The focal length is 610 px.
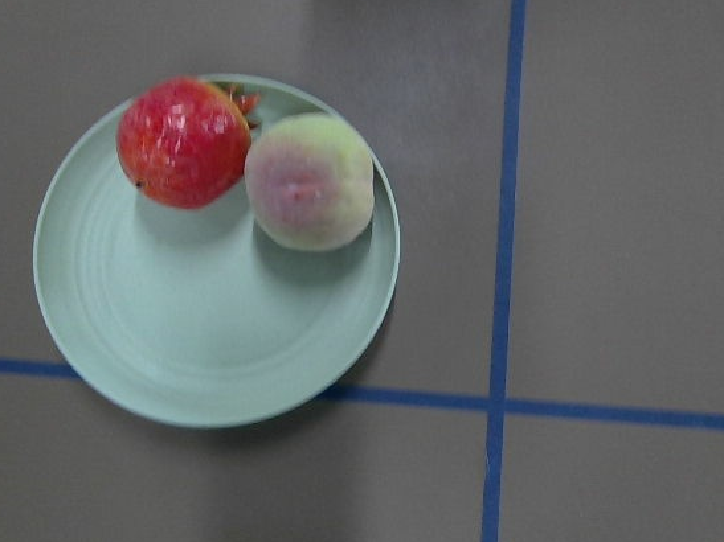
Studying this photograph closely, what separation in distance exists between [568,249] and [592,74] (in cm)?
12.6

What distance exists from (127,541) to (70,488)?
1.97 inches

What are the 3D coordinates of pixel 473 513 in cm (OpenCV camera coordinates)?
(6.9, 15.2, 38.1)

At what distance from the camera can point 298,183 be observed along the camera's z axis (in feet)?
1.129

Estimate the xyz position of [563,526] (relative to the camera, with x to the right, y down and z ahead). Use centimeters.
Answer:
(12.5, 15.9, 37.9)

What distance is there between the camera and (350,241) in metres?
0.374

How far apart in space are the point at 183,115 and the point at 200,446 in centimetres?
20.6

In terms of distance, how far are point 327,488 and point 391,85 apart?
274 millimetres

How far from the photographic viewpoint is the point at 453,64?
16.95 inches

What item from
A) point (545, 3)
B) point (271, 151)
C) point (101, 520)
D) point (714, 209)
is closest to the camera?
point (271, 151)

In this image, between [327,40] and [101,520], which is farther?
[327,40]

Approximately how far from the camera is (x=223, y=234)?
401 millimetres

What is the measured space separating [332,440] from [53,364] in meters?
0.190

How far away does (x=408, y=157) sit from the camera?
1.370 feet

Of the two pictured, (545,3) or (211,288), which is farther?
(545,3)

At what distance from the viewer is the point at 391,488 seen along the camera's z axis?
38.3cm

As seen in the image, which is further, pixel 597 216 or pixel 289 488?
pixel 597 216

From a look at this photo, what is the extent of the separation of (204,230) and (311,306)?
3.44 inches

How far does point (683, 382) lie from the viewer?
39.3cm

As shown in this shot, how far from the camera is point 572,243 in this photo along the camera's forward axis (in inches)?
16.06

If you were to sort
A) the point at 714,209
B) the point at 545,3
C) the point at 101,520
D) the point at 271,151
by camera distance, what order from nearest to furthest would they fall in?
the point at 271,151 < the point at 101,520 < the point at 714,209 < the point at 545,3

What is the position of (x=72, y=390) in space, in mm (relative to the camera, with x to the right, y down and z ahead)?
(-190, 78, 393)

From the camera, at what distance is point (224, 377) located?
1.257ft
